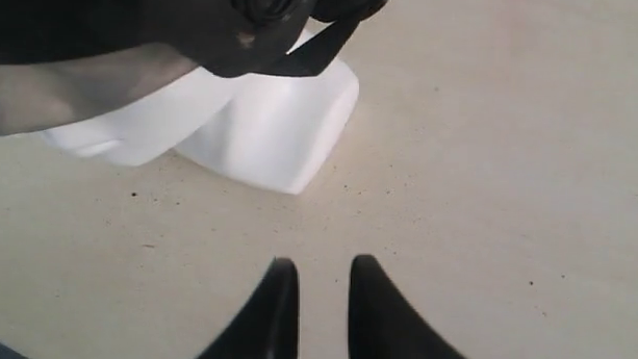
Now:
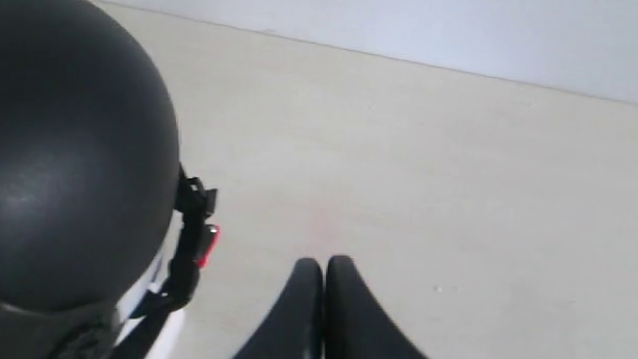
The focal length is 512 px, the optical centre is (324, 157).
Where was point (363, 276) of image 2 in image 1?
[562, 66]
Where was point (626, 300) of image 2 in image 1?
out of view
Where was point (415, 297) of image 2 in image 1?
[628, 95]
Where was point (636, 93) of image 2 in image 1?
out of view
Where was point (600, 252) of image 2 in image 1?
out of view
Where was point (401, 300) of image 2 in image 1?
[608, 96]
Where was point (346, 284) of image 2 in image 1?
on the gripper
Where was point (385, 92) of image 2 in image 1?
out of view
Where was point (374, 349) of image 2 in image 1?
on the gripper
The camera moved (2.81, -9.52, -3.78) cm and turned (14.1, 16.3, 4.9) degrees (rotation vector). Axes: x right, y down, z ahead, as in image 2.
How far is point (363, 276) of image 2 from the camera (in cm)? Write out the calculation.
Same point in image 1: (562, 66)
Lens distortion: small
With the camera's turn undone = (562, 66) rotated by (-14.1, -16.3, -4.9) degrees = (397, 184)
Shift in y = 184 - 276 = -92 px
Pixels from centre = 184 - 157 = 27 px
Depth = (focal length × move down - pixels from centre × move ahead) / shift = (512 × (-9.52) - 27 × (-3.78)) / (-92) = (-4874.24 - (-102.06)) / (-92) = -4772.18 / (-92) = 51.9 cm
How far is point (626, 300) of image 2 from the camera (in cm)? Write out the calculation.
Same point in image 1: out of view, so can't triangulate
Depth by eye ≈ 53.8 cm
